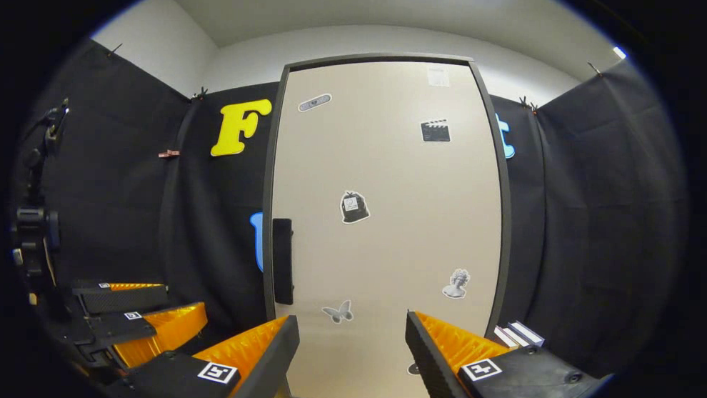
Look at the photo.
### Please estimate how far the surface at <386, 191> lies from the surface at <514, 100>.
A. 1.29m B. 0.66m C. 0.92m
A.

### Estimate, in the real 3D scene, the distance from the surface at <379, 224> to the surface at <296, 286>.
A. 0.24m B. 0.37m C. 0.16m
C.

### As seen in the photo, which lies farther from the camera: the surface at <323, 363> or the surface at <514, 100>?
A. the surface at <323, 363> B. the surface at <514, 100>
B.

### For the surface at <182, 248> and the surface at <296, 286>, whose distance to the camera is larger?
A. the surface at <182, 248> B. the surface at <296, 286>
A.

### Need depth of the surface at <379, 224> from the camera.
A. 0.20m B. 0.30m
B.

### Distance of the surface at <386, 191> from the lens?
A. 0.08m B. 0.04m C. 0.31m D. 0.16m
C.

